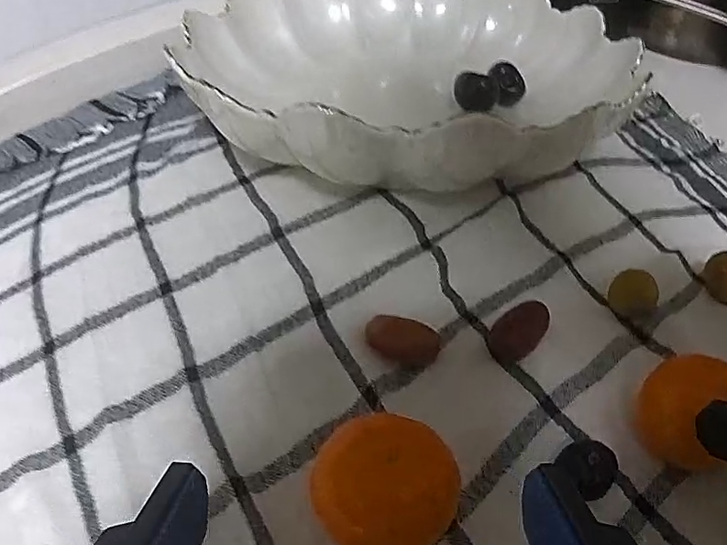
Seen in the photo, is the white bowl @ (x=371, y=144) positioned left or right of the checked cloth @ (x=5, y=364)?
[1] right
[2] left
[1]
Is the checked cloth @ (x=5, y=364) to the left or right of the orange @ (x=384, y=487) in the image?
[1] right
[2] left
[2]
With an aperture of 2.2 cm, is the gripper wide enough for the orange @ (x=384, y=487)?
[1] Yes
[2] No
[2]
Would getting the white bowl @ (x=371, y=144) to the orange @ (x=384, y=487) involve moving it closer to the camera or farther from the camera?
[1] farther
[2] closer
[2]
Hey, can you tell me whether the checked cloth @ (x=5, y=364) is closer to the camera or farther from it than the orange @ (x=384, y=487)?
[1] closer
[2] farther
[2]
